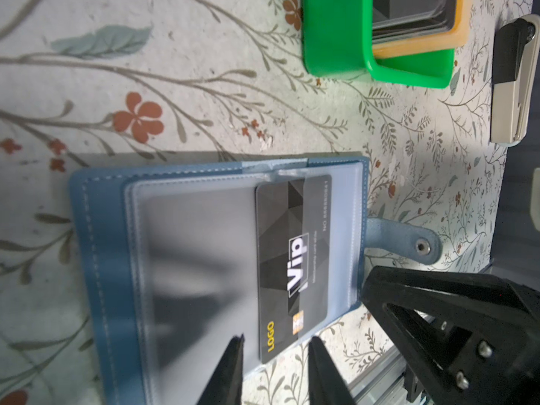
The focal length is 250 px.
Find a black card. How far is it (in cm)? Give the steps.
Location: (292, 203)
Endpoints: (293, 179), (293, 342)
Size in the image = 342 - 179 = 163 px
True size ≈ 8.4 cm
Depth = focal length · true size / size in the image = 250 · 8.4 / 163 = 12.9 cm
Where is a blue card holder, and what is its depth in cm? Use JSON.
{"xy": [165, 324], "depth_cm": 9.3}
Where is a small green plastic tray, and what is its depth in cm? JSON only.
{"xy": [335, 3], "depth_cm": 10.4}
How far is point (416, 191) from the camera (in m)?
0.242
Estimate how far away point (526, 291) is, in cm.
15.6
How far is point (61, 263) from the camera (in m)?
0.079
